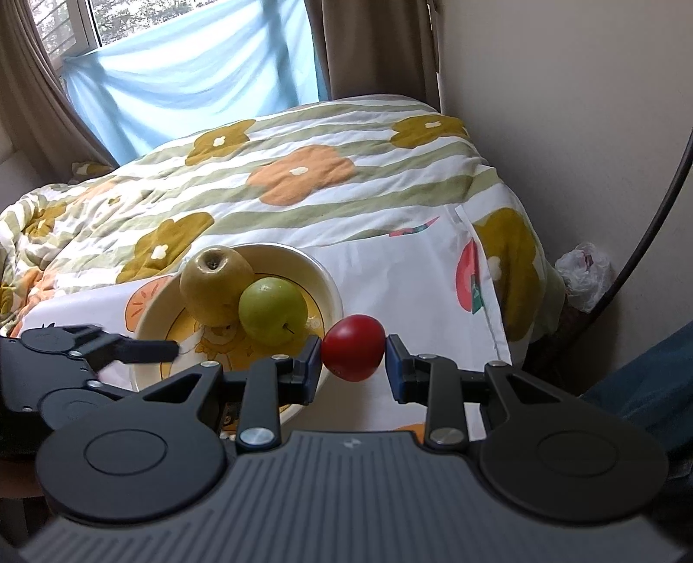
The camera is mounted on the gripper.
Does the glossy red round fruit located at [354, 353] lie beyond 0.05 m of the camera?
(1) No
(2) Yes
(2)
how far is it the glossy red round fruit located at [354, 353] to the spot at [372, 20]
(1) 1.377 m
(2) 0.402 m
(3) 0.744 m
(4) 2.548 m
(1)
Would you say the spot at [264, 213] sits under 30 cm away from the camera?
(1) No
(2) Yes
(1)
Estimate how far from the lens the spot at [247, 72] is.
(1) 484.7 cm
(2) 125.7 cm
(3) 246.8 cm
(2)
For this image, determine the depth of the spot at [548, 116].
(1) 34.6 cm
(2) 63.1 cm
(2)
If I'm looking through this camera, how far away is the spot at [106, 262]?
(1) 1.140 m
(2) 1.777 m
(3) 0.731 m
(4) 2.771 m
(3)
